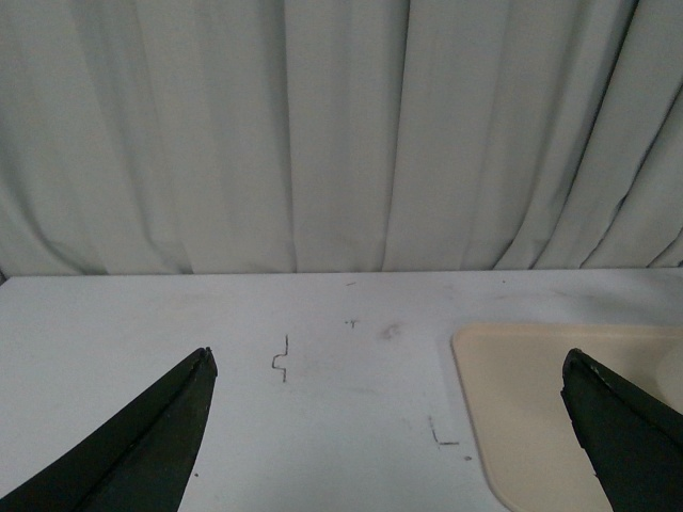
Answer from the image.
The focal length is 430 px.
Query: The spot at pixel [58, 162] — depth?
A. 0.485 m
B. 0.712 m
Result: A
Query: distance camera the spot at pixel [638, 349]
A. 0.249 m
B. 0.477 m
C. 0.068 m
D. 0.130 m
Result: B
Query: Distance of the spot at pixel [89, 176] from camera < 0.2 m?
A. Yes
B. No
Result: B
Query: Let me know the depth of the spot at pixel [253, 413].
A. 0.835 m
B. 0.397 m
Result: B
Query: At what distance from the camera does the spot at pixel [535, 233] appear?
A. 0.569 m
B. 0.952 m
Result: A
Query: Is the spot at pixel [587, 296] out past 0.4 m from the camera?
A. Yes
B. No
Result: A
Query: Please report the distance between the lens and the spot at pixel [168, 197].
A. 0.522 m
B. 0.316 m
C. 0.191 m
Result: A
